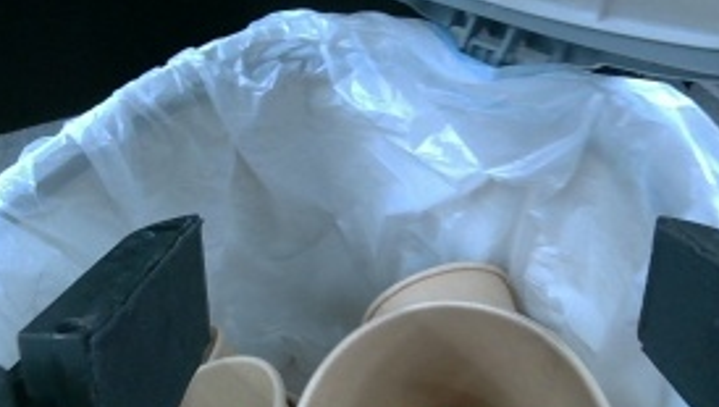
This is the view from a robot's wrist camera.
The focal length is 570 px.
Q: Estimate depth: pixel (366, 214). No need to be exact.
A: The camera is 25 cm from pixel (366, 214).
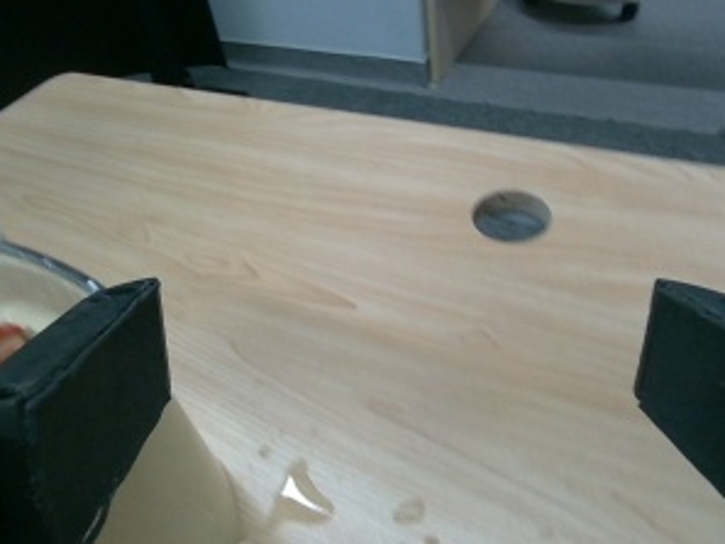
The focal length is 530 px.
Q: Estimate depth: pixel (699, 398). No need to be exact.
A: The camera is 8 cm from pixel (699, 398).
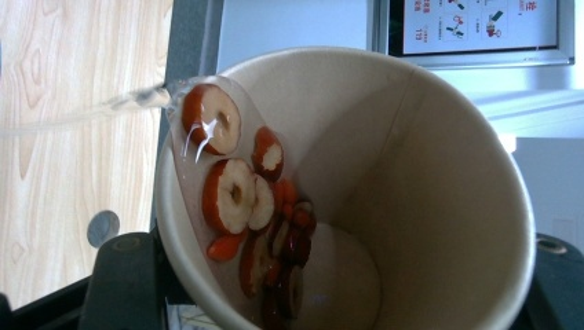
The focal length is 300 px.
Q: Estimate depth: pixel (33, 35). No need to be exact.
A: The camera is 30 cm from pixel (33, 35).
